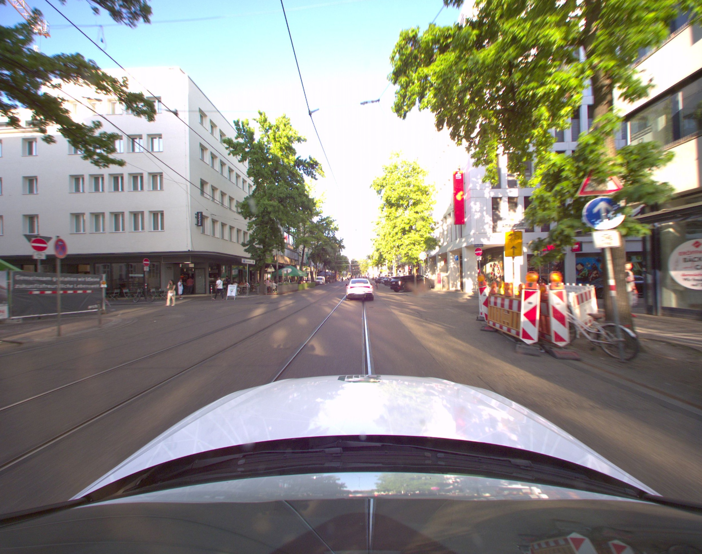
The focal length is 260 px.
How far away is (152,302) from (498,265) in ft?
93.4

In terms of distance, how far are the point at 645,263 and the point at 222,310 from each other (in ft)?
56.9

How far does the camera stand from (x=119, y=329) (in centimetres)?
898

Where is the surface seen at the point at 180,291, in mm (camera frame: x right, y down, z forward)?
(-14069, 1300, 21111)

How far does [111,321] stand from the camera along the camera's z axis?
10.7 m

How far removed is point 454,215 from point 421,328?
16.4 metres

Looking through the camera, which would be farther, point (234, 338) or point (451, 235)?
point (451, 235)

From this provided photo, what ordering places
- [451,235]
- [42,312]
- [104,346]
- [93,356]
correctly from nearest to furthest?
[93,356], [104,346], [42,312], [451,235]

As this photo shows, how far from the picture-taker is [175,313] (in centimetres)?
1280

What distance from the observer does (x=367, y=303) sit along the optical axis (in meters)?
15.6

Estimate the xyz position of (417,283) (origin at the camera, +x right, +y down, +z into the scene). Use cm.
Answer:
(652, 85, 2774)

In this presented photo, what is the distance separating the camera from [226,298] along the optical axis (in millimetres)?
20249

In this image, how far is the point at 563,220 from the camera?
15.5 ft

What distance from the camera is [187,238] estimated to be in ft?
69.9

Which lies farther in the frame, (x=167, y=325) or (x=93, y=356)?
(x=167, y=325)

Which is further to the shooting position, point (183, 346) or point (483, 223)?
point (483, 223)

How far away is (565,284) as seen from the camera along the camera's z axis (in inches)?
365

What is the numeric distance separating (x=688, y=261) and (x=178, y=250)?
27664 millimetres

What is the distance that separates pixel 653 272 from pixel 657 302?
3.08ft

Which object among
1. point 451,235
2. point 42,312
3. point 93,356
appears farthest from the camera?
point 451,235

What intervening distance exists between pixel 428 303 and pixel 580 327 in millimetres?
8540

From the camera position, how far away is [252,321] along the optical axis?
31.7ft

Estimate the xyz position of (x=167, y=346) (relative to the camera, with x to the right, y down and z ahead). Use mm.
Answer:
(-4450, 1669, 6210)
